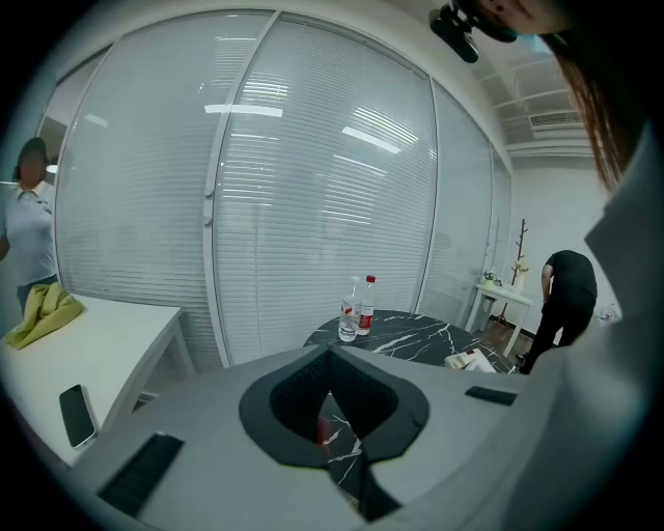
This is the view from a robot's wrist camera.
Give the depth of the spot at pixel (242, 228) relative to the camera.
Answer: 20.2 in.
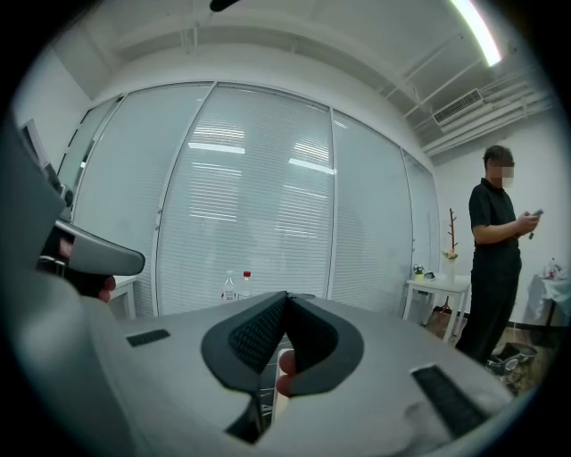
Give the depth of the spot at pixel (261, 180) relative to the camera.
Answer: 31.3 in.
